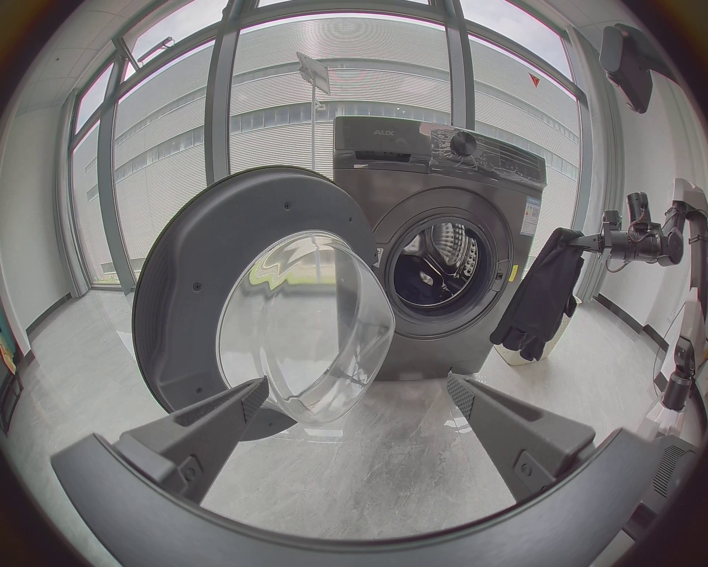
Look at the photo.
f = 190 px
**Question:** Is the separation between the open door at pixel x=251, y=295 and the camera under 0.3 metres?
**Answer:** yes

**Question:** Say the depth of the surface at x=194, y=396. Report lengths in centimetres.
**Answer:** 15.6 centimetres from the camera.

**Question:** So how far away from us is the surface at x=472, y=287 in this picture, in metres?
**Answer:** Roughly 0.554 metres.

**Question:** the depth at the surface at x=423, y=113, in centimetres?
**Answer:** The depth is 86.2 centimetres.

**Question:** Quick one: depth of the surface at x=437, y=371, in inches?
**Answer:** Somewhere near 26.6 inches.

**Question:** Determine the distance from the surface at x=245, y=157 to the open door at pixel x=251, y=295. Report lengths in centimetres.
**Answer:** I'd say 126.9 centimetres.

